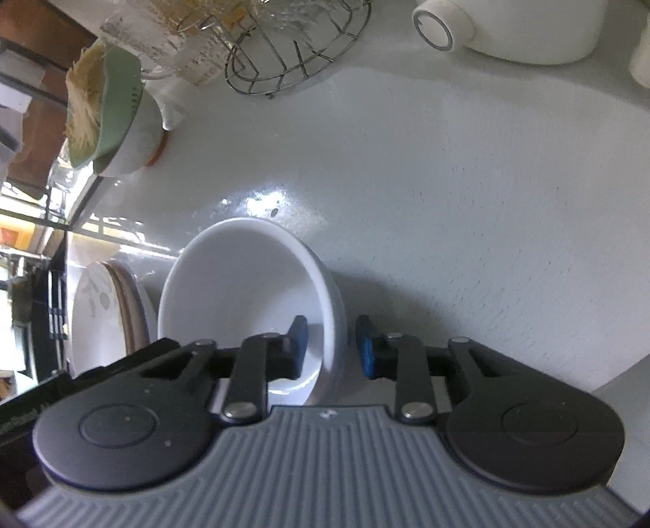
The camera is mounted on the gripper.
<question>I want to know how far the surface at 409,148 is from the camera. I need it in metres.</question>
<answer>Approx. 0.183 metres</answer>
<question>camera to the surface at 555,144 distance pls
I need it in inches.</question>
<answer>Approx. 5.6 inches</answer>
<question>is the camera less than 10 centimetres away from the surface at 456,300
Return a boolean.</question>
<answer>False</answer>
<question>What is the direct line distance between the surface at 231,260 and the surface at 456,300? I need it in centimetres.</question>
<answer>Approx. 12.7 centimetres</answer>
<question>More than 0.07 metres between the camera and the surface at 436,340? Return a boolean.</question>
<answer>True</answer>
